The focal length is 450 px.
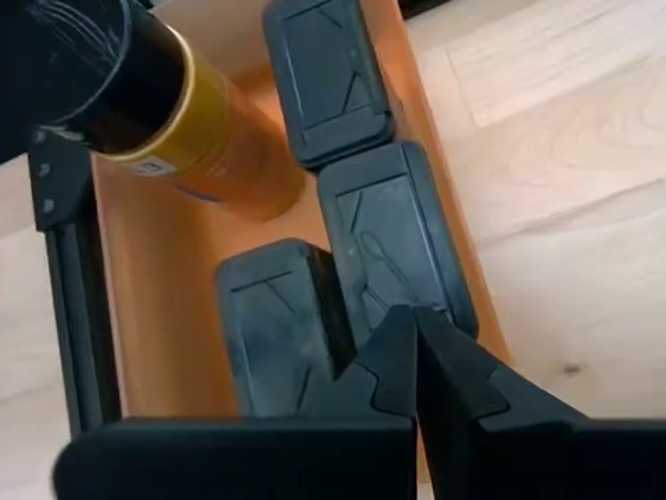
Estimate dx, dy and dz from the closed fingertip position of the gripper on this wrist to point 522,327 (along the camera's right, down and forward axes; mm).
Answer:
(57, 11, 66)

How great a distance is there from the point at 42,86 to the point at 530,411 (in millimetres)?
137

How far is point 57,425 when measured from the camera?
24.2 centimetres

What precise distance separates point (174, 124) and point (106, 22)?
2.9 cm

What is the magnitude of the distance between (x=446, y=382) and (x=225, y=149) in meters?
0.116

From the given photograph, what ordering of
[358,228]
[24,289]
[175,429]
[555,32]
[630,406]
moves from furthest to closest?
1. [24,289]
2. [555,32]
3. [630,406]
4. [358,228]
5. [175,429]

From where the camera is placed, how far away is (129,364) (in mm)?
159

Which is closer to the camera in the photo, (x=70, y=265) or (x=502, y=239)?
(x=502, y=239)

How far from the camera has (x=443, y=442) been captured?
0.246 ft

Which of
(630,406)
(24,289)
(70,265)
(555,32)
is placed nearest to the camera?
(630,406)

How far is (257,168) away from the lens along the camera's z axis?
0.582 ft

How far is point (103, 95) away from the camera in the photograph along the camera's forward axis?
0.118 meters

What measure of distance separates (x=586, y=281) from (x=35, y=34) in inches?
7.72

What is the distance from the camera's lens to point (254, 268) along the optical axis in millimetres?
128

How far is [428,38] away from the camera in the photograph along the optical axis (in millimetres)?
206

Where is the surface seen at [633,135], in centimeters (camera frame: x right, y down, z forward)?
(12.0, -4.6, 17.0)

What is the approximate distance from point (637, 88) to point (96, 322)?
0.262m

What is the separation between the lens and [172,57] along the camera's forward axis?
129mm

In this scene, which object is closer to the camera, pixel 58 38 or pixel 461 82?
pixel 58 38

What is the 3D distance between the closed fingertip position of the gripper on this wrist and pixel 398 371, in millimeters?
37

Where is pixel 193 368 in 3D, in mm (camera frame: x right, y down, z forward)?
(-56, 48, 185)

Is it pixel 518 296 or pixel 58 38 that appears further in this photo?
pixel 518 296

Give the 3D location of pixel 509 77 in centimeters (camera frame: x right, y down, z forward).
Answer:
(7.7, -7.5, 19.0)

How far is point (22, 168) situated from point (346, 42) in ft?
0.804

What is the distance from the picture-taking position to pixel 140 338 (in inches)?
6.56

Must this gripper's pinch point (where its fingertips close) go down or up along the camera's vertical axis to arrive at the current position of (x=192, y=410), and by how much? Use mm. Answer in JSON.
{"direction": "down", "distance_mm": 42}

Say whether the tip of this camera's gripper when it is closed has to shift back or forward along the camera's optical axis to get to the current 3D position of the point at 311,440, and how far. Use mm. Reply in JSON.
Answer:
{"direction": "back", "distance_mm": 73}
